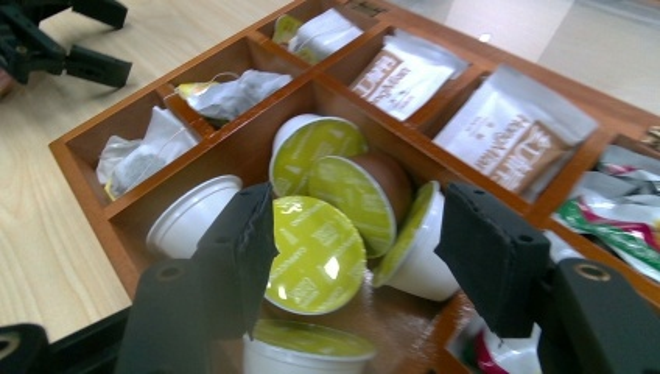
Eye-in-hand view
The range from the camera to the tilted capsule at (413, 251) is 13 centimeters.
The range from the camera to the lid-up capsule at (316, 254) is 14 centimeters.
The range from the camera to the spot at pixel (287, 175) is 17 centimeters.
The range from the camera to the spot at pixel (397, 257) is 13 centimeters.
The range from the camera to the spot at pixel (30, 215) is 22 centimeters.
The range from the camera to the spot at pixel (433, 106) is 16 centimeters.
